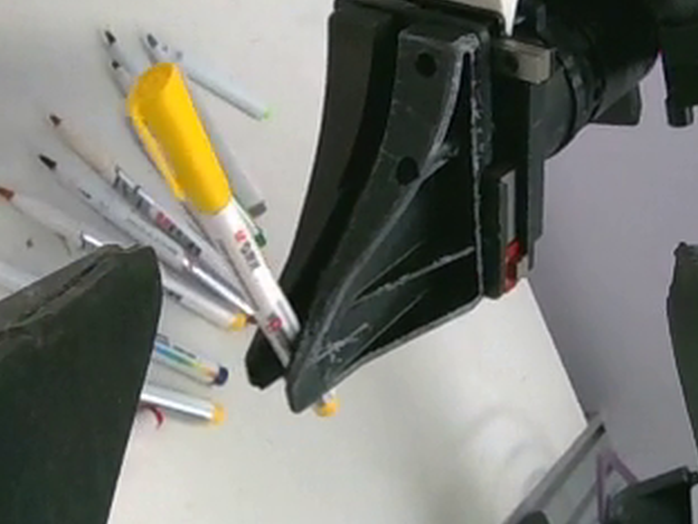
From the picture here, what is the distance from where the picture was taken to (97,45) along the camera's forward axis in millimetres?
431

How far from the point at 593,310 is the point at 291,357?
58.4 centimetres

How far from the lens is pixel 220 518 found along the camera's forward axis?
39.1 centimetres

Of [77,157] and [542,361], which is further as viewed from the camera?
[542,361]

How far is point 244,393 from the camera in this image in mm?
432

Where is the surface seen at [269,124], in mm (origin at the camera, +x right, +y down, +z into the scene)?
(-48, -84, 532)

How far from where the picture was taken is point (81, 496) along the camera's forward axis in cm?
12.5

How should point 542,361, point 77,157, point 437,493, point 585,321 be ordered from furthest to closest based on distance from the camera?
point 585,321, point 542,361, point 437,493, point 77,157

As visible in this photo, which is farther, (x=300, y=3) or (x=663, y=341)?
(x=663, y=341)

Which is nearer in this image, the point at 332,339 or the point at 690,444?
the point at 332,339

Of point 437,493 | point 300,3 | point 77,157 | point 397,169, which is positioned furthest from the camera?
point 300,3

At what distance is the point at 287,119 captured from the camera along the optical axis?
0.550 metres

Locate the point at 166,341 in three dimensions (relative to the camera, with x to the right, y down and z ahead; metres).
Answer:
(-0.078, 0.033, 0.390)

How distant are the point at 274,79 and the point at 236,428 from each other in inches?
9.28

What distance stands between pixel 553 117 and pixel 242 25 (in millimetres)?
305

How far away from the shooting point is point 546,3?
0.316m

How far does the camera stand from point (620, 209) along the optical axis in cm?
77.5

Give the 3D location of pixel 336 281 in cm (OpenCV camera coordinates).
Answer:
(-0.3, 0.5, 26.9)

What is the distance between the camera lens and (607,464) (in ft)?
2.564

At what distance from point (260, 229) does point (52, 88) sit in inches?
5.43

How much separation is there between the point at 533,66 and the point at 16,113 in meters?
0.231

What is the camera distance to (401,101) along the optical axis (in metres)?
0.262

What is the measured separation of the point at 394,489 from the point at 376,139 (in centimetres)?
27.9
